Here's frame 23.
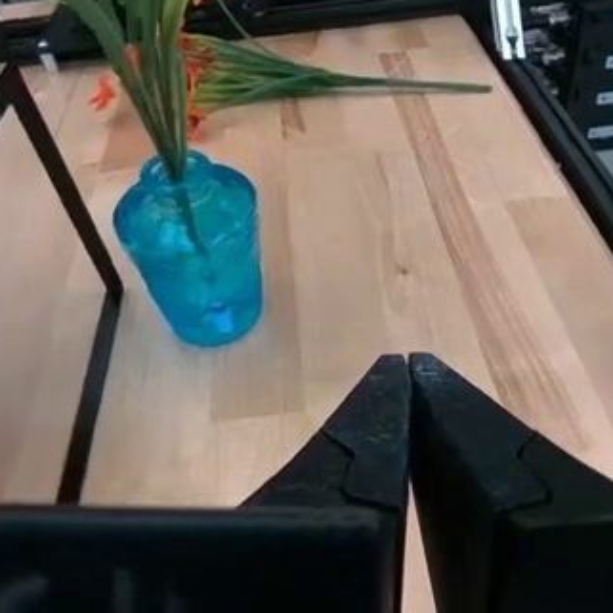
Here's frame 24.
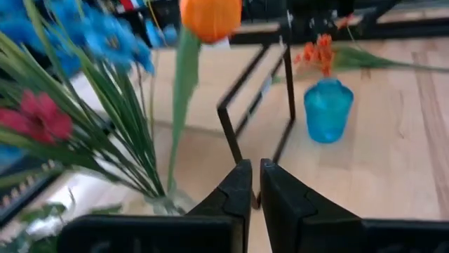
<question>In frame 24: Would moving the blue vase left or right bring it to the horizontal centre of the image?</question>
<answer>Left</answer>
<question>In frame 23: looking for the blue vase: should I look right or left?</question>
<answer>Left</answer>
